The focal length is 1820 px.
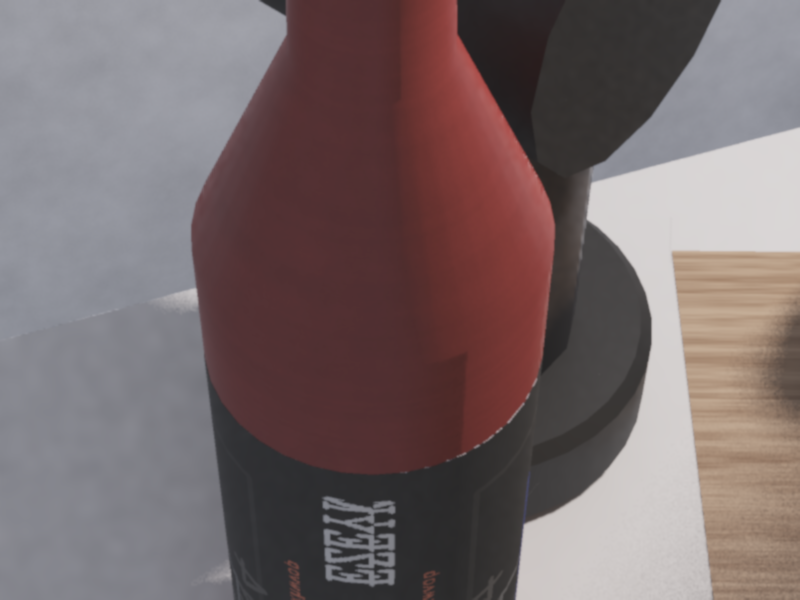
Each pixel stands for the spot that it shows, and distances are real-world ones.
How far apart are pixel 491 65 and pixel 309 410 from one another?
92mm

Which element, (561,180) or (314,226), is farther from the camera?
(561,180)

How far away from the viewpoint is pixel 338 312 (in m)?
0.35

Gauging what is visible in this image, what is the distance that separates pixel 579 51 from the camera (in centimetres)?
40.9

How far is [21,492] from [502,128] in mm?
260

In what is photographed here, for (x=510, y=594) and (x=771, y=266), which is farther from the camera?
(x=771, y=266)

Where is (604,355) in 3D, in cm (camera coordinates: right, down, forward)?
(6.2, 1.7, 55.0)

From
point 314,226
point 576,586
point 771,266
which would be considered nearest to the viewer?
point 314,226

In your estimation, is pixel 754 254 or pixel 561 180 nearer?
pixel 561 180

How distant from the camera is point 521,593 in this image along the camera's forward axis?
53.7 cm

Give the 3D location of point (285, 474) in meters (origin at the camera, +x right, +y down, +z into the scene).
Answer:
(-0.025, 0.038, 0.391)

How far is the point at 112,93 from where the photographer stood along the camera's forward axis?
3.251 ft

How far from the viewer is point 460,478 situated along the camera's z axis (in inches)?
15.47

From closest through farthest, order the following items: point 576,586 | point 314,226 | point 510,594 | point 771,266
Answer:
1. point 314,226
2. point 510,594
3. point 576,586
4. point 771,266

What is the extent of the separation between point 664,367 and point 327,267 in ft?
0.87

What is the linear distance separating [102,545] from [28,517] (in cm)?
2.5

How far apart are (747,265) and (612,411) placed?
0.350 feet

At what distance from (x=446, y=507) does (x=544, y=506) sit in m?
0.15

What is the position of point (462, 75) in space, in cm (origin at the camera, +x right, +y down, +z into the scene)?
(1.2, -4.2, 34.1)

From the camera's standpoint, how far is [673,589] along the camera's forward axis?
0.54 metres

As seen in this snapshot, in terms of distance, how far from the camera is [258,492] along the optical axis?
1.331ft

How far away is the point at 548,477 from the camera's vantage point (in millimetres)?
537

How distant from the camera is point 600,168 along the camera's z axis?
1.19m
